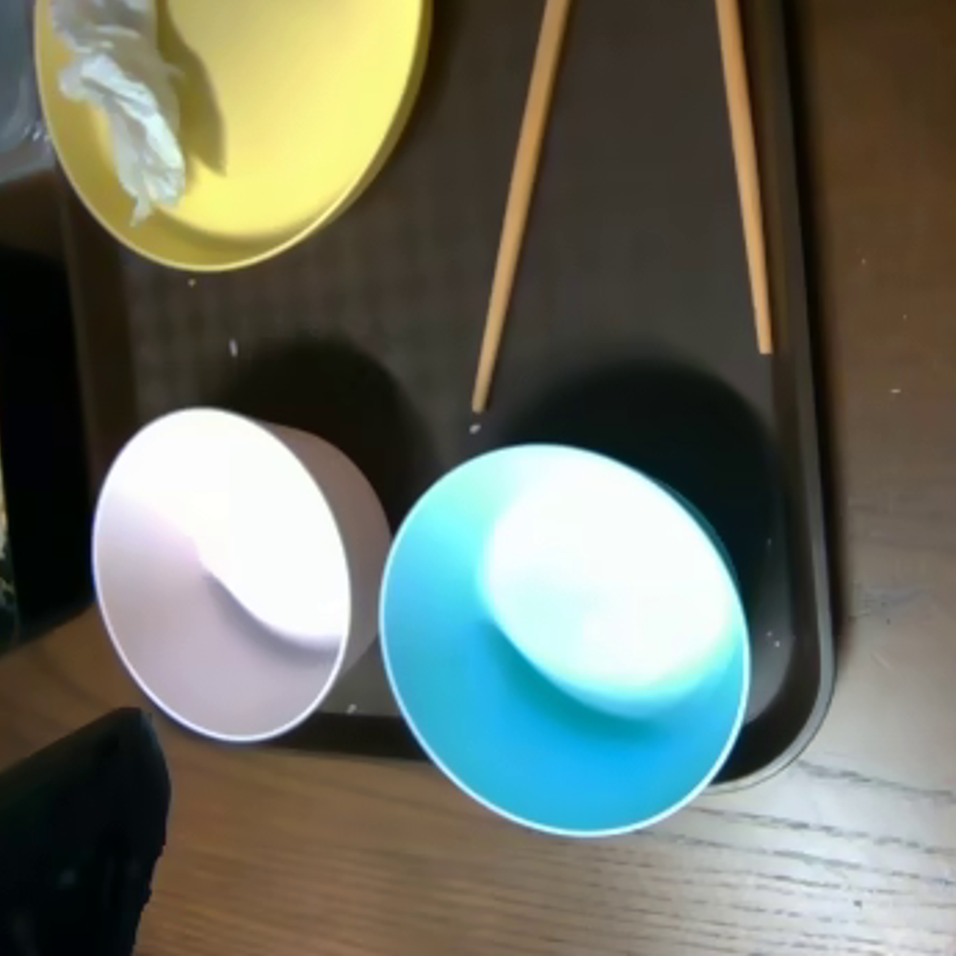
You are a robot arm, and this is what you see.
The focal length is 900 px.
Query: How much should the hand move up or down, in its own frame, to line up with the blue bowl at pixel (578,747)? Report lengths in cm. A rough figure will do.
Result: down by 14 cm
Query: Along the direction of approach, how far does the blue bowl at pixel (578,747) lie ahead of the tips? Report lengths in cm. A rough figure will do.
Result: 16 cm
